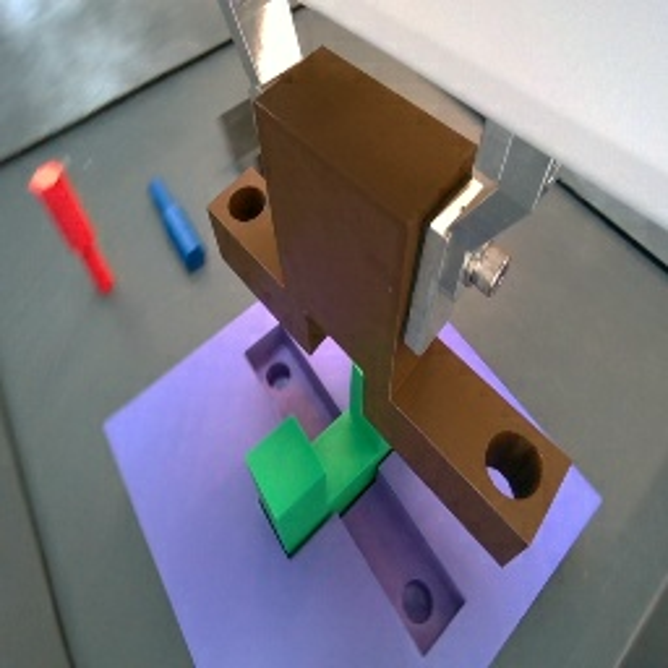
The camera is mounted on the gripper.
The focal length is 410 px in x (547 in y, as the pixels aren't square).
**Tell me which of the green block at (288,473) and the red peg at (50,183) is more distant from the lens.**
the red peg

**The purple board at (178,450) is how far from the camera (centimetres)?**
approximately 26.6 centimetres

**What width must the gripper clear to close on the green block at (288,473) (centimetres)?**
approximately 3.2 centimetres

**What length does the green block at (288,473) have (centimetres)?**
approximately 5.8 centimetres

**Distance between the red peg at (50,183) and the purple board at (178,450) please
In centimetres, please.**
approximately 18.8 centimetres

